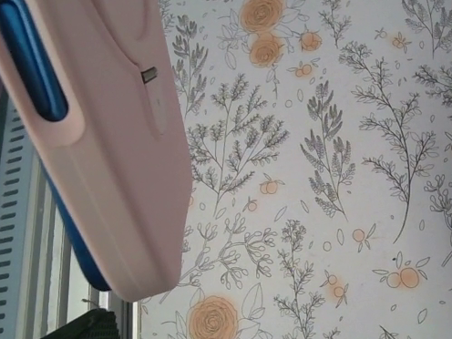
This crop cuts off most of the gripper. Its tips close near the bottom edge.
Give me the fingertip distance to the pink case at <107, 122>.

around 6.3 centimetres

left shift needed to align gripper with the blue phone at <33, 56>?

yes

